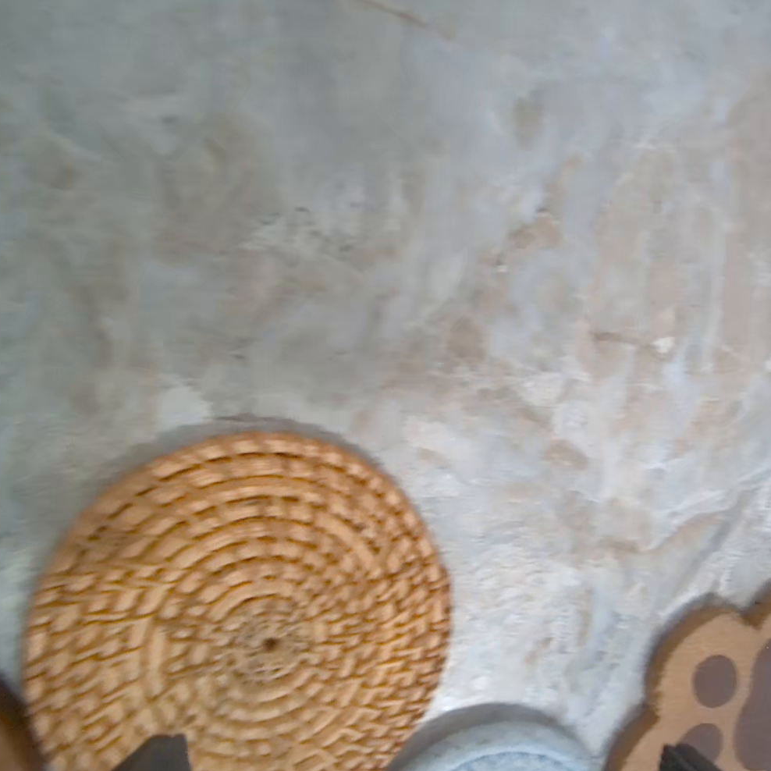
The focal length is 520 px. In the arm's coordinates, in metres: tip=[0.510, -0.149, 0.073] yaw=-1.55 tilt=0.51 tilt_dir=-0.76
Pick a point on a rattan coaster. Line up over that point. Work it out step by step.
Rattan coaster: pixel (236, 636)
Going straight down, the gripper lands at: (345, 632)
Error right in the image ≈ -0.028 m
Error up in the image ≈ 0.003 m
Image right, in the arm's axes = (cos(yaw), sin(yaw)) = (cos(-1.55), sin(-1.55)) = (0.021, -1.000)
Image up, in the arm's axes = (-sin(yaw), cos(yaw)) = (1.000, 0.021)
Move = error right · image right + error up · image up = -0.028 · (0.021, -1.000) + 0.003 · (1.000, 0.021) = (0.002, 0.028) m
Goal = tip + move = (0.510, -0.149) + (0.002, 0.028) = (0.512, -0.121) m
Length of the move = √(0.002² + 0.028²) = 0.028 m
Lined up already (within 0.02 m)? 0.028 ≥ 0.02, so no
